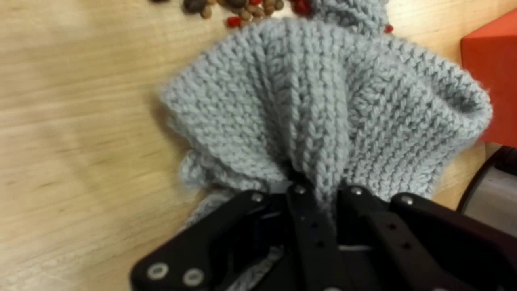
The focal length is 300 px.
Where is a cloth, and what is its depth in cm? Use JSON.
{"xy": [315, 93], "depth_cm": 12.1}
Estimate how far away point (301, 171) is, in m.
0.135
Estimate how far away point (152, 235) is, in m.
0.154
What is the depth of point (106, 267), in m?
0.149
